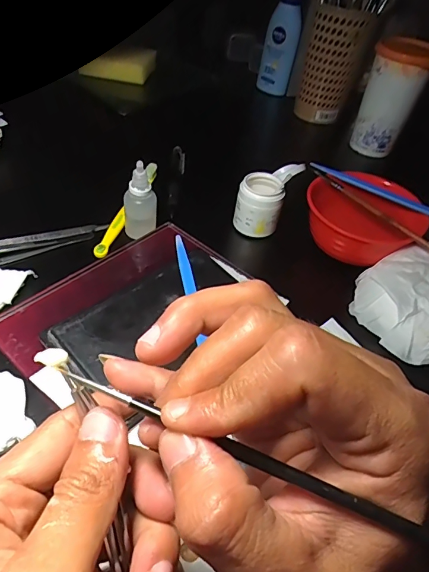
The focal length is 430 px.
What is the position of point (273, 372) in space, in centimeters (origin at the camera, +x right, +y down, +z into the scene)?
(1.6, 2.3, 11.4)

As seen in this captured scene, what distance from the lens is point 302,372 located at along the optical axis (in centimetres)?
11.2

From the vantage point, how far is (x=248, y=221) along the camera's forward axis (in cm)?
42.6

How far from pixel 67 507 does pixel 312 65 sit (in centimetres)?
63.6

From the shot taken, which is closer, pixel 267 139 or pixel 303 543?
pixel 303 543

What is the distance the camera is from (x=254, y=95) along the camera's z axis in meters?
0.721

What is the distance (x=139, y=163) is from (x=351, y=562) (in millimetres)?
332

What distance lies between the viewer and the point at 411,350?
1.105ft

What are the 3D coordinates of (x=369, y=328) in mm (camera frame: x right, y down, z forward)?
(128, 36, 361)

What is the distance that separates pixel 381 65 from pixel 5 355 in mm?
521

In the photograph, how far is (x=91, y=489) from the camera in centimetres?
12.8

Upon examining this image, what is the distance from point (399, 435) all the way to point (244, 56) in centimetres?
77.9

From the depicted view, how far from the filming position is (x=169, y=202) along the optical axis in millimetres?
450

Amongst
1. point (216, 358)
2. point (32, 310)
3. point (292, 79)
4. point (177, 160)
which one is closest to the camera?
point (216, 358)

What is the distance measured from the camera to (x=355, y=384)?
11.6 centimetres

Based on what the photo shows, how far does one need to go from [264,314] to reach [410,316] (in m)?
0.245

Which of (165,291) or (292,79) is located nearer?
(165,291)

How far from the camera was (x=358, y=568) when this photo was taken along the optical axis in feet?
0.401

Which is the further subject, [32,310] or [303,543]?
[32,310]

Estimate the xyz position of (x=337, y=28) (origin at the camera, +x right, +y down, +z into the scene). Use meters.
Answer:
(0.154, -0.322, 0.555)

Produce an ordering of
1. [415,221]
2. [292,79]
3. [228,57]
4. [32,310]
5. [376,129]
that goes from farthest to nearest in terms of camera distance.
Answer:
[228,57] → [292,79] → [376,129] → [415,221] → [32,310]

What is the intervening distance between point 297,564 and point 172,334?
0.248 feet

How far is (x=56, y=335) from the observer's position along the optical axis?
0.951ft
